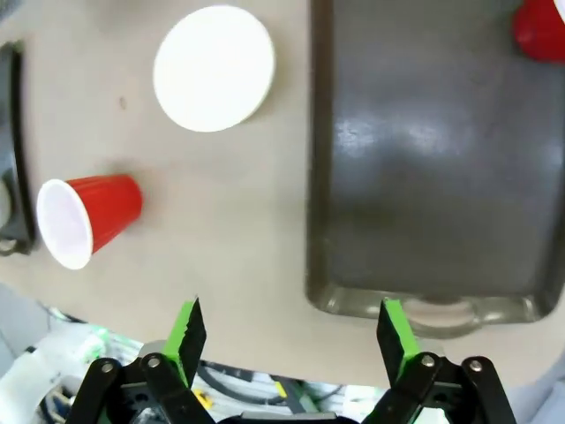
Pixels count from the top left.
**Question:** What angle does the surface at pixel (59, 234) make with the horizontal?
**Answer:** ~3°

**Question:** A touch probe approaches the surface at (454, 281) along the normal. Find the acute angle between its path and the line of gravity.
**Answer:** ~1°

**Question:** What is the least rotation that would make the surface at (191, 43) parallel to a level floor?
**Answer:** ~2°

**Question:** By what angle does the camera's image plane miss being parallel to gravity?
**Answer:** ~68°

